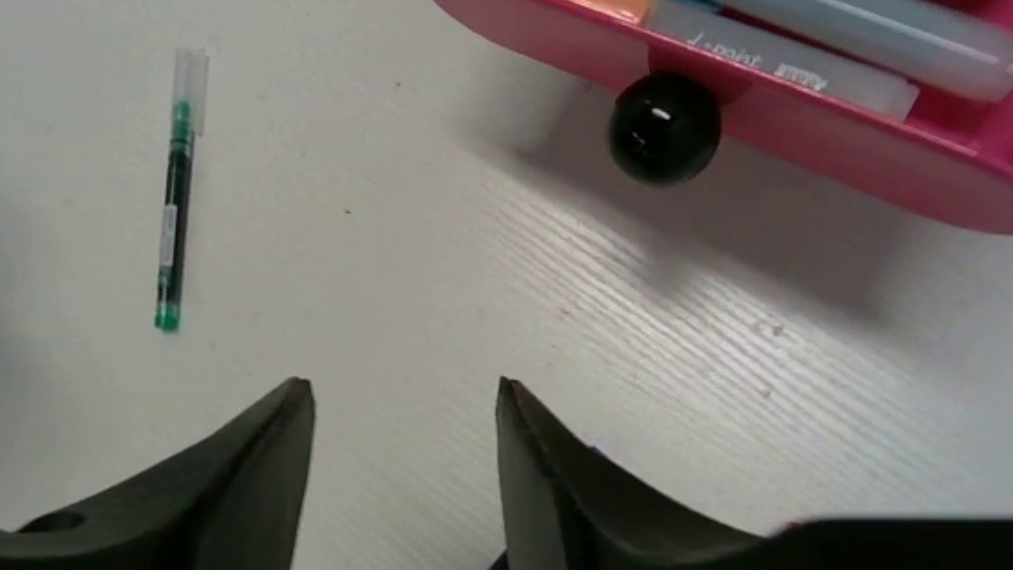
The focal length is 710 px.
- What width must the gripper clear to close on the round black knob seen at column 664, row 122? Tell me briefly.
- About 0.028 m, judging by the image.
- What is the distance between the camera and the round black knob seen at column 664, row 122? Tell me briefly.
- Its depth is about 0.183 m.
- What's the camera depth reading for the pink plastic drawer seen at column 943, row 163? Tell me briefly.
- 0.154 m, roughly.
